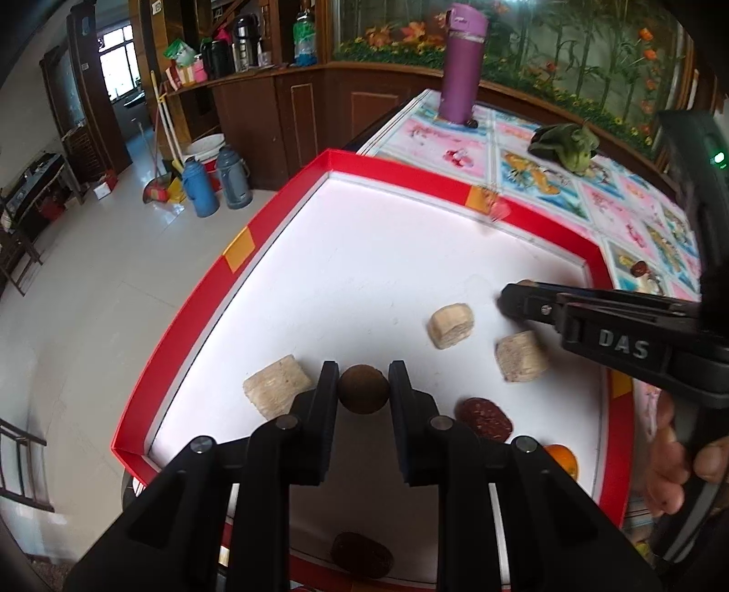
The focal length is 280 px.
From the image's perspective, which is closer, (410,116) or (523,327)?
(523,327)

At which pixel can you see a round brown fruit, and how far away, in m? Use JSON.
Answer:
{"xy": [363, 395], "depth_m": 0.105}

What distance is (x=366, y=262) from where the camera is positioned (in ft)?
0.566

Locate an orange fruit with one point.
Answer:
(562, 461)

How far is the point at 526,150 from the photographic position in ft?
1.088

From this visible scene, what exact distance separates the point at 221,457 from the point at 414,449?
0.055 meters

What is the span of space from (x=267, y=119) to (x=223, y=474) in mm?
1433

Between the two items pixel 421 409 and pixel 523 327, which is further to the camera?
pixel 523 327

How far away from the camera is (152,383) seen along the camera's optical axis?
10.1 centimetres

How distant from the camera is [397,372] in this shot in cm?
10.8

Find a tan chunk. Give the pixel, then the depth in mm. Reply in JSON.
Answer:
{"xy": [276, 386], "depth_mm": 104}

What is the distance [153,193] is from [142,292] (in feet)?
2.951

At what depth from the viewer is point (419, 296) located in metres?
0.160

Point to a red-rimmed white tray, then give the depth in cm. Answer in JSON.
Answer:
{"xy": [290, 213], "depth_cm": 18.7}

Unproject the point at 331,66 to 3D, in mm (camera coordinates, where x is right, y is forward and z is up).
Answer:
(-130, 908, 1029)

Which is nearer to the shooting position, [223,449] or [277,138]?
[223,449]

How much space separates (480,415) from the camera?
109mm

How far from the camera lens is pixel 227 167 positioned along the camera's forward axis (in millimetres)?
1180

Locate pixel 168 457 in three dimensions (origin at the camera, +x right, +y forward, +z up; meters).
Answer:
(-0.096, 0.098, -0.078)

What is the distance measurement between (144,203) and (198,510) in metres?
2.269

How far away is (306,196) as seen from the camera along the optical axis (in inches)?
7.86
